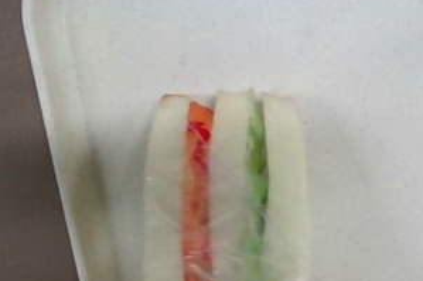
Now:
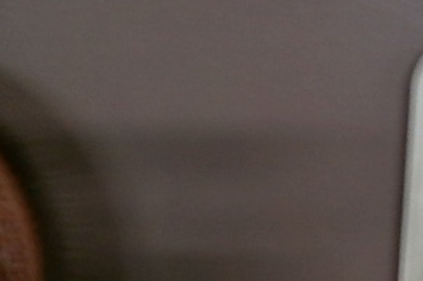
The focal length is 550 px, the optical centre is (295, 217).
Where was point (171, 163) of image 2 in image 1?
out of view
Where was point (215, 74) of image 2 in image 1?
out of view
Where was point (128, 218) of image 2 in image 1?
out of view
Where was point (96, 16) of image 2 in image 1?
out of view
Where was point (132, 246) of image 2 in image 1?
out of view
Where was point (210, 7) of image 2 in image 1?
out of view
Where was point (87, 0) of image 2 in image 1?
out of view
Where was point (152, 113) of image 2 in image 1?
out of view
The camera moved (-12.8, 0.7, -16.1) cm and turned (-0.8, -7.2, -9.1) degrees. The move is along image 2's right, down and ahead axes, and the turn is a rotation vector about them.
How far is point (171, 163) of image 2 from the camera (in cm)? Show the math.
Match in image 1: out of view, so can't triangulate
Depth by eye ≈ 38.4 cm
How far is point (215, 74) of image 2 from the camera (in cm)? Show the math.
Match in image 1: out of view, so can't triangulate
Depth by eye ≈ 36.5 cm
